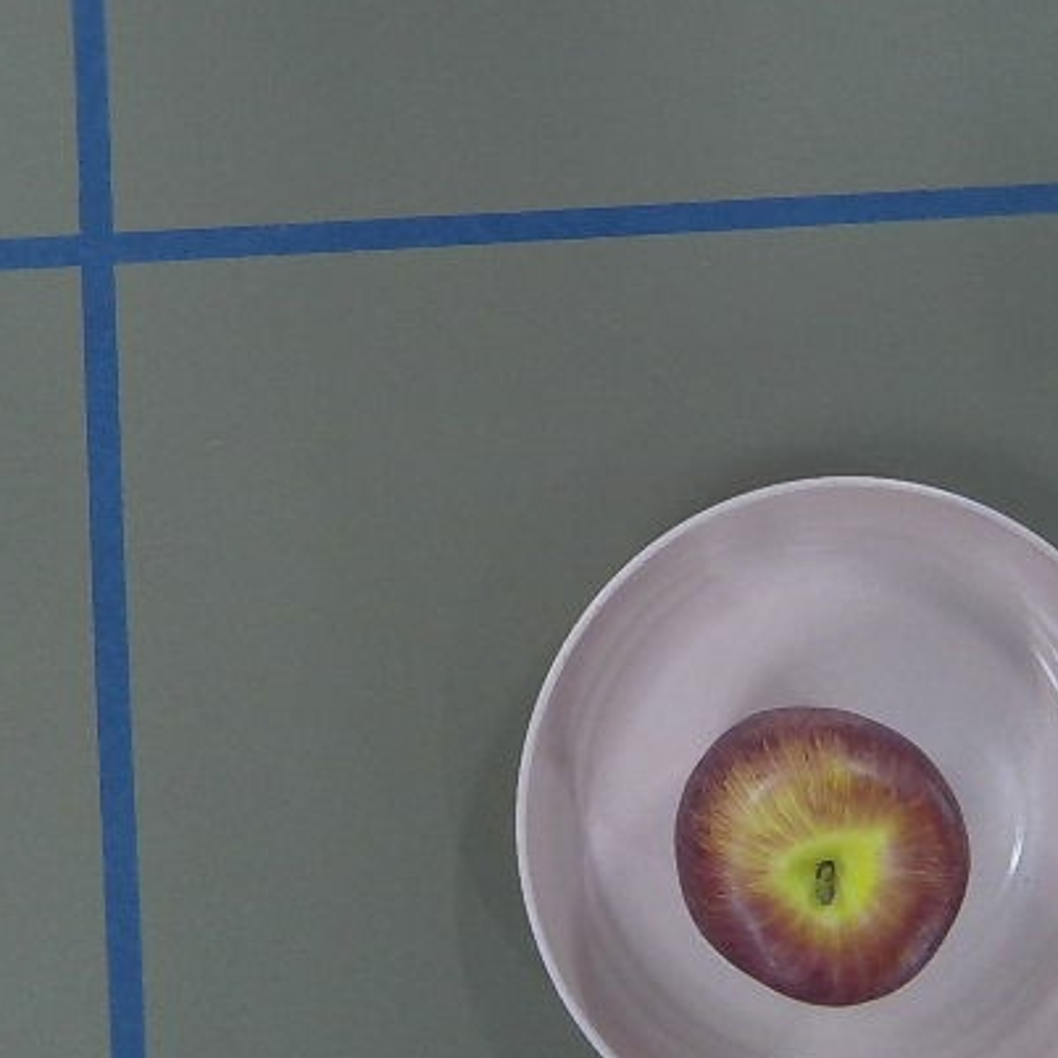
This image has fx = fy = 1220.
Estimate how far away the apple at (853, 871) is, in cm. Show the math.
Physical span ≈ 7.5 cm
Opposite edges: (693, 776), (946, 927)
Span in the image = √((946 − 693)² + (927 − 776)²) = 295 px
Distance from the camera = focal length × physical span ÷ span in the image = 1220 × 7.5 ÷ 295 = 31.0 cm
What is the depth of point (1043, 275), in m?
0.409
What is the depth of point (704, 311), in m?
0.402
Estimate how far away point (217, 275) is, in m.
0.394
